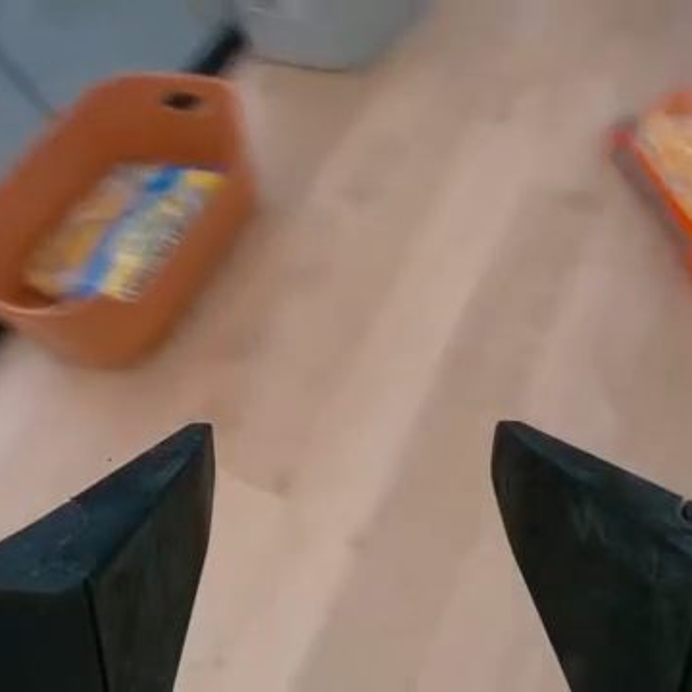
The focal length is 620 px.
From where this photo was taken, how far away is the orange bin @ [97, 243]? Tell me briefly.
428 mm.

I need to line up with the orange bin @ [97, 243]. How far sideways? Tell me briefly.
Probably 152 mm to the left.

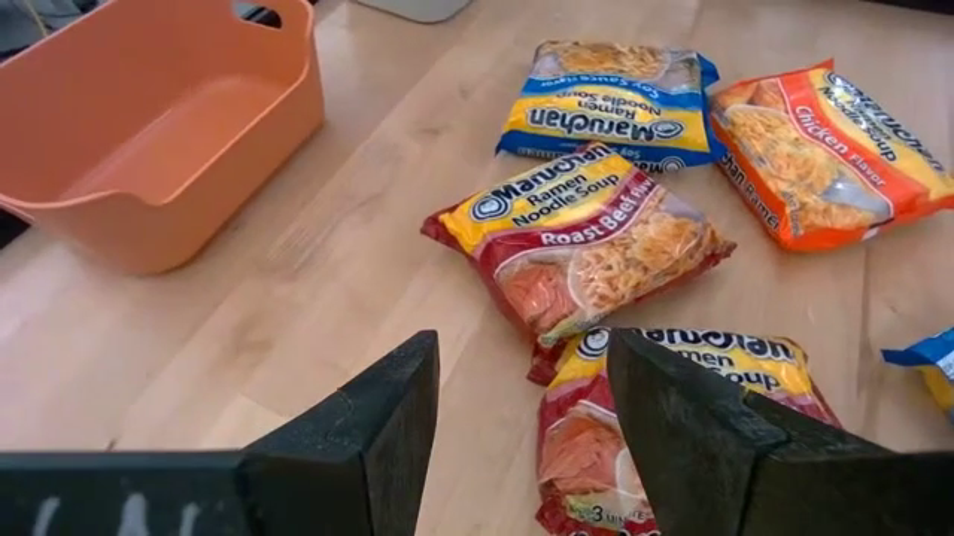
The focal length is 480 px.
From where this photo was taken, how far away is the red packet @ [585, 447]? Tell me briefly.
173 mm.

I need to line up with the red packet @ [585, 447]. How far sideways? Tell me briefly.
Probably 27 mm to the right.

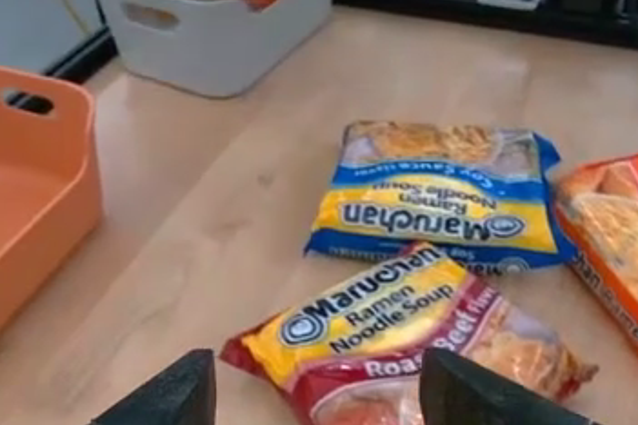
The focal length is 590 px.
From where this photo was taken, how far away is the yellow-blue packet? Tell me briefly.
331 mm.

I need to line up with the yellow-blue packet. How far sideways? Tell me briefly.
Probably 84 mm to the right.

